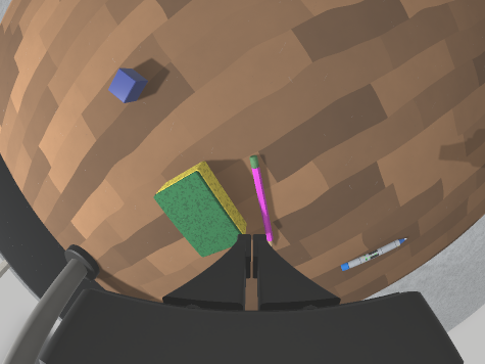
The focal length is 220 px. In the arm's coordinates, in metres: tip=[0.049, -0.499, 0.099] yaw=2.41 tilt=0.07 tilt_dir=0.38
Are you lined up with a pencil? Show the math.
Pencil: pixel (261, 197)
Going straight down, the gripper lands at: (256, 154)
Offset right in the image ≈ 0.008 m
Offset up in the image ≈ -0.052 m
Image right, in the arm's axes = (cos(yaw), sin(yaw)) = (cos(2.41), sin(2.41)) = (-0.744, 0.668)
Image up, in the arm's axes = (-sin(yaw), cos(yaw)) = (-0.668, -0.744)
Move = offset right × image right + offset up × image up = 0.008 × (-0.744, 0.668) + (-0.052) × (-0.668, -0.744) = (0.029, 0.044) m
Goal = tip + move = (0.049, -0.499) + (0.029, 0.044) = (0.078, -0.455) m
Distance to move = √(0.029² + 0.044²) = 0.053 m
Lined up (within 0.02 m)? 0.053 ≥ 0.02, so no
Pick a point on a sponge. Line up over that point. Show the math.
Sponge: pixel (201, 210)
Going straight down, the gripper lands at: (256, 154)
Offset right in the image ≈ -0.060 m
Offset up in the image ≈ -0.053 m
Image right, in the arm's axes = (cos(yaw), sin(yaw)) = (cos(2.41), sin(2.41)) = (-0.744, 0.668)
Image up, in the arm's axes = (-sin(yaw), cos(yaw)) = (-0.668, -0.744)
Move = offset right × image right + offset up × image up = -0.060 × (-0.744, 0.668) + (-0.053) × (-0.668, -0.744) = (0.080, -0.001) m
Goal = tip + move = (0.049, -0.499) + (0.080, -0.001) = (0.129, -0.500) m
Distance to move = √(0.080² + (-0.001)²) = 0.080 m
Already lined up (within 0.02 m)? 0.080 ≥ 0.02, so no
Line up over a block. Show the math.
Block: pixel (128, 85)
Going straight down, the gripper lands at: (256, 154)
Offset right in the image ≈ -0.137 m
Offset up in the image ≈ 0.085 m
Image right, in the arm's axes = (cos(yaw), sin(yaw)) = (cos(2.41), sin(2.41)) = (-0.744, 0.668)
Image up, in the arm's axes = (-sin(yaw), cos(yaw)) = (-0.668, -0.744)
Move = offset right × image right + offset up × image up = -0.137 × (-0.744, 0.668) + 0.085 × (-0.668, -0.744) = (0.045, -0.155) m
Goal = tip + move = (0.049, -0.499) + (0.045, -0.155) = (0.094, -0.654) m
Distance to move = √(0.045² + (-0.155)²) = 0.161 m
Already lined up (within 0.02 m)? 0.161 ≥ 0.02, so no
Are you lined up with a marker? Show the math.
Marker: pixel (372, 255)
Going straight down, the gripper lands at: (256, 154)
Offset right in the image ≈ 0.188 m
Offset up in the image ≈ -0.156 m
Image right, in the arm's axes = (cos(yaw), sin(yaw)) = (cos(2.41), sin(2.41)) = (-0.744, 0.668)
Image up, in the arm's axes = (-sin(yaw), cos(yaw)) = (-0.668, -0.744)
Move = offset right × image right + offset up × image up = 0.188 × (-0.744, 0.668) + (-0.156) × (-0.668, -0.744) = (-0.036, 0.242) m
Goal = tip + move = (0.049, -0.499) + (-0.036, 0.242) = (0.013, -0.257) m
Distance to move = √((-0.036)² + 0.242²) = 0.245 m
Lined up (within 0.02 m)? 0.245 ≥ 0.02, so no
